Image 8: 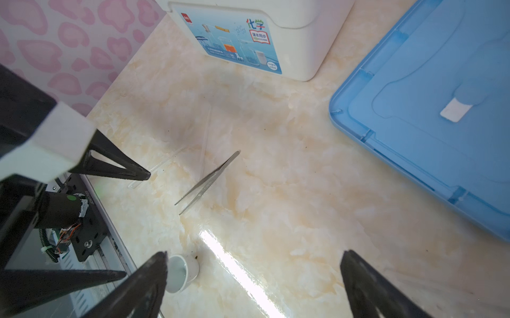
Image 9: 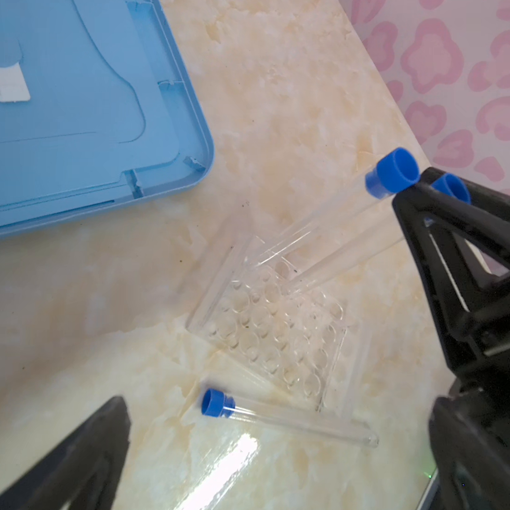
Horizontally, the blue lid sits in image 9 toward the right.
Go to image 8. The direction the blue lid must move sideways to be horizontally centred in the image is left.
